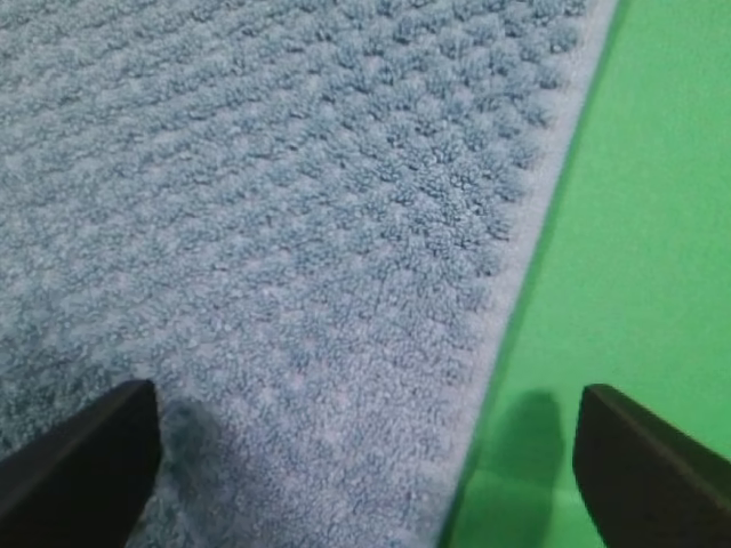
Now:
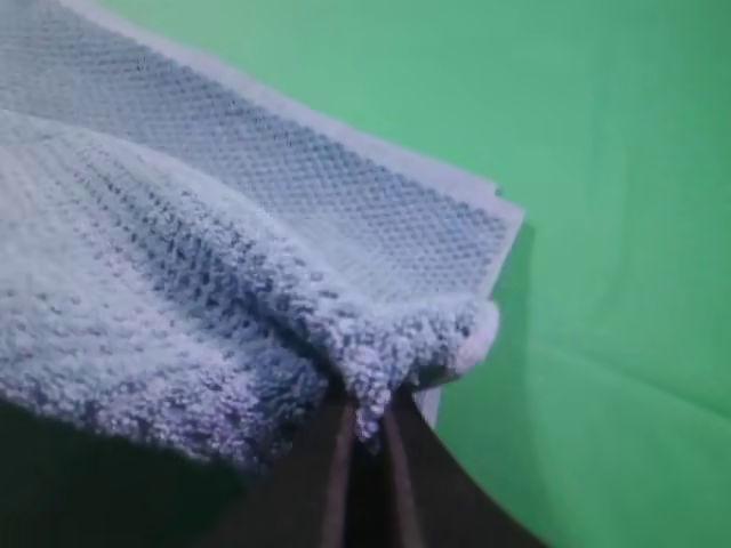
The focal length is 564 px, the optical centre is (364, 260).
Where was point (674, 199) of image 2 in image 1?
out of view
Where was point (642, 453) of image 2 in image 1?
out of view
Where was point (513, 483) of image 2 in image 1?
out of view
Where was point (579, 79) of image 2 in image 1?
out of view
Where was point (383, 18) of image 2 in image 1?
out of view
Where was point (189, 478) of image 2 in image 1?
out of view
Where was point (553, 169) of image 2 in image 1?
out of view
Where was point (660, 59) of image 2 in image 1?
out of view
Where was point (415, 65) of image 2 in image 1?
out of view
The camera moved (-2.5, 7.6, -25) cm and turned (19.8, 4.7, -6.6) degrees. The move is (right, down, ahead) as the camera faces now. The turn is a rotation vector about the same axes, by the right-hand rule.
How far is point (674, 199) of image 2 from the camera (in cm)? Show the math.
Match in image 1: out of view, so can't triangulate
Estimated depth ≈ 40.0 cm
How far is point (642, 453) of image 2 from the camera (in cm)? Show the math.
Match in image 1: out of view, so can't triangulate
Estimated depth ≈ 34.4 cm
